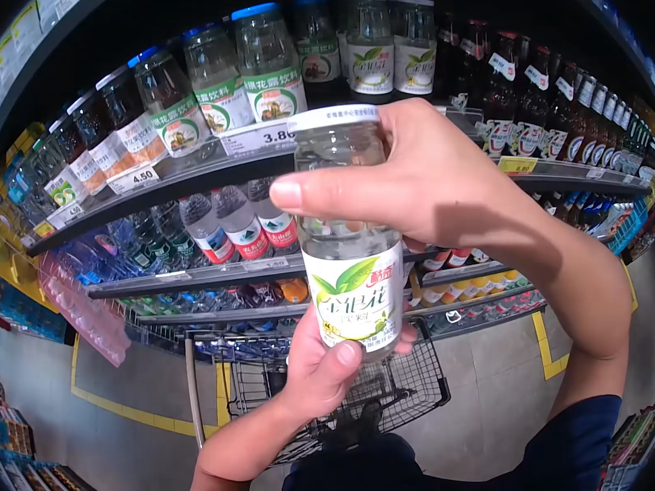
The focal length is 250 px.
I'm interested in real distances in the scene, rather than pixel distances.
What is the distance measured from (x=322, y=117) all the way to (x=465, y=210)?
2.92 inches

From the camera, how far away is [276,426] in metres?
0.20

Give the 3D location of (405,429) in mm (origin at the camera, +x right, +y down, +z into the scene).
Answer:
(468, 1064, 1129)

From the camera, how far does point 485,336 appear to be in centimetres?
136.9

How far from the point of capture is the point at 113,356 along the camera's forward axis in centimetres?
62.0

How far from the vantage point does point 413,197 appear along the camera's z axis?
0.10m

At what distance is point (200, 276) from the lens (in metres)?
0.51

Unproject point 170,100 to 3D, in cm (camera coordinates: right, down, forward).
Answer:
(-17.0, -16.4, 20.4)

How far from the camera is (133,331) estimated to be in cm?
74.2

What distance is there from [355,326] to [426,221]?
7.7 cm

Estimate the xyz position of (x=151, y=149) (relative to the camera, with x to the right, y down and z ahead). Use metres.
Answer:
(-0.221, -0.126, 0.246)

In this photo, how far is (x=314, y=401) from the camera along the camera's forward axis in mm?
168

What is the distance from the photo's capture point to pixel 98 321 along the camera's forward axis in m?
0.57

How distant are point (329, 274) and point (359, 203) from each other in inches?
1.89

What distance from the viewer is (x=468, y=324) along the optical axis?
1241 mm
